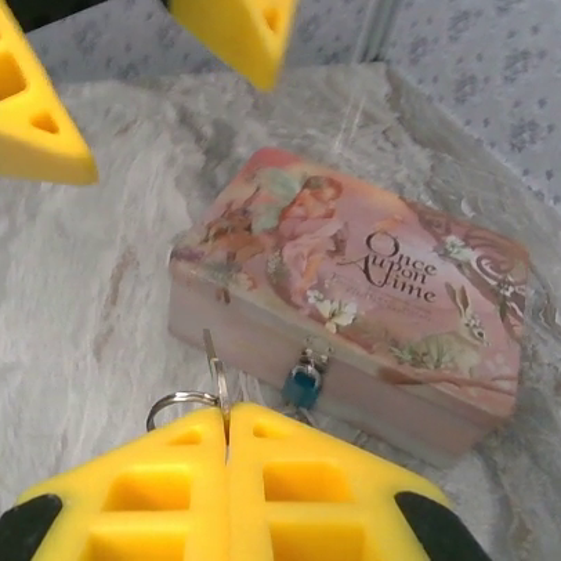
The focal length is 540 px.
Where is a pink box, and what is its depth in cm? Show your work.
Position in the image: (357, 271)
Edges: (179, 236), (519, 369)
Size in the image = sqrt((519 - 179)**2 + (369 - 236)**2) = 365 px
Physical size ~ 24.7 cm
Depth = focal length * physical size / size in the image = 540 * 24.7 / 365 = 36.5 cm
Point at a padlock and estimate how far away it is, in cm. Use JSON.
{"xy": [303, 382], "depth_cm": 37.8}
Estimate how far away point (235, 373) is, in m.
0.422
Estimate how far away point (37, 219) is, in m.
0.517
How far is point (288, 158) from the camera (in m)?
0.488
